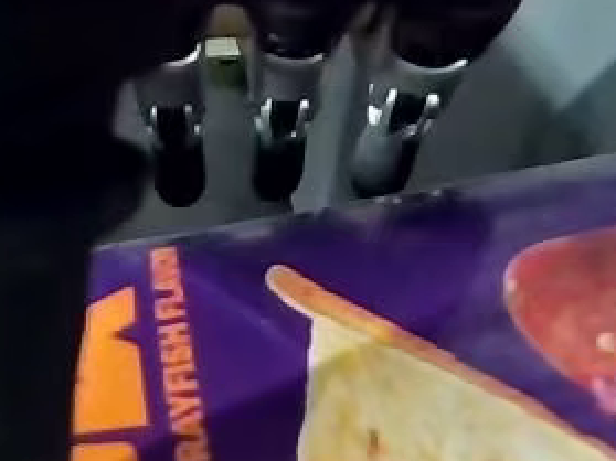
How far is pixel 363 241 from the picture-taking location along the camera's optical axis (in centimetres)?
10.1

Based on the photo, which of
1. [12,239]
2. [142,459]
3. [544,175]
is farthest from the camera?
[544,175]

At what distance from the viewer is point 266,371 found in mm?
88

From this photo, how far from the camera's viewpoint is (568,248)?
10.2 cm

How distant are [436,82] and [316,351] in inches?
2.34

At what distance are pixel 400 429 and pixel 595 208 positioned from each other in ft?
0.14

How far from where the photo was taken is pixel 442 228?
0.10 meters

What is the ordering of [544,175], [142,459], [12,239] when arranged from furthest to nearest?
1. [544,175]
2. [142,459]
3. [12,239]

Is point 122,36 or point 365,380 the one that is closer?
point 122,36

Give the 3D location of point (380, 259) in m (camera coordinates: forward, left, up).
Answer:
(0.099, -0.010, -0.004)

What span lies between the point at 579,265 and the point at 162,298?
0.186ft

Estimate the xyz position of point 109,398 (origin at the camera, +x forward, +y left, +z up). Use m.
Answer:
(0.084, 0.026, -0.022)

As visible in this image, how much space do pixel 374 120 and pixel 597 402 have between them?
0.237ft

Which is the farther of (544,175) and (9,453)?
(544,175)

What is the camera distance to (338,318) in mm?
93

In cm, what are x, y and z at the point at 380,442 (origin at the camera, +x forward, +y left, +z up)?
(8.8, -1.0, -2.8)

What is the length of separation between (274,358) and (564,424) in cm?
3.8

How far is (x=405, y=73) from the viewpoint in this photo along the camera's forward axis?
12.6 cm

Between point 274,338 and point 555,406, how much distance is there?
0.04 meters

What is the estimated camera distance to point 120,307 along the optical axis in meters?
0.09

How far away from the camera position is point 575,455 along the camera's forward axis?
9.1cm

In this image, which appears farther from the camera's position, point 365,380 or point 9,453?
point 365,380

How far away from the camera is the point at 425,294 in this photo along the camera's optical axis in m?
0.10
